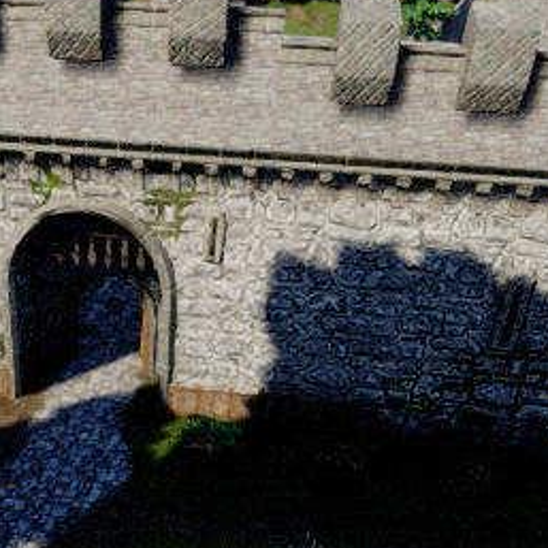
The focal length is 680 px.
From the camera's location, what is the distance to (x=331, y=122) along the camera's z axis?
1831 centimetres

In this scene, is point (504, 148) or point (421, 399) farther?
point (421, 399)

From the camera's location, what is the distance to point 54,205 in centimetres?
1917

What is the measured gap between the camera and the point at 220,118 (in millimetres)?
18176

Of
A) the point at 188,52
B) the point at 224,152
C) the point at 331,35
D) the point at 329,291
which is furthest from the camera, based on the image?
the point at 331,35

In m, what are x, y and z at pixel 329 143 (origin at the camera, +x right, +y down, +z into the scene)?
(1.25, -3.16, 18.47)

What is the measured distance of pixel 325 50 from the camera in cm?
1785

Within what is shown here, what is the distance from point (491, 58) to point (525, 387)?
371 inches

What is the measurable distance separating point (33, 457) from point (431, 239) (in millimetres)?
12688

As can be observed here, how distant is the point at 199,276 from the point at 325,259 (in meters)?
3.60

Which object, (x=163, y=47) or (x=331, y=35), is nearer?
(x=163, y=47)

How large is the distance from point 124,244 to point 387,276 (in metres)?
7.65

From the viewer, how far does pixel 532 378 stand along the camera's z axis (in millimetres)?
21226

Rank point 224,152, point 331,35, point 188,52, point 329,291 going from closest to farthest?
point 188,52, point 224,152, point 329,291, point 331,35

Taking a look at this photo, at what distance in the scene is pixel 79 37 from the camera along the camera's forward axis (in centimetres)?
1705

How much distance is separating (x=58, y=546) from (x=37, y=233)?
11.0 m

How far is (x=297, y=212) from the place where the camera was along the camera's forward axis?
19540mm

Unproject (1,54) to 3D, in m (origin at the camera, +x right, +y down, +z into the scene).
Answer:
(-7.04, -5.53, 17.57)

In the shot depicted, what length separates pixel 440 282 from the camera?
20234 mm

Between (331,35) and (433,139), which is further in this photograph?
(331,35)

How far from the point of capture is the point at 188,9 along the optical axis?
16884 millimetres

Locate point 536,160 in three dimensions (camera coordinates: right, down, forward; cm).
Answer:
(626, -259, 1870)

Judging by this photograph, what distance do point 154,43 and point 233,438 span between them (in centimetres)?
1080
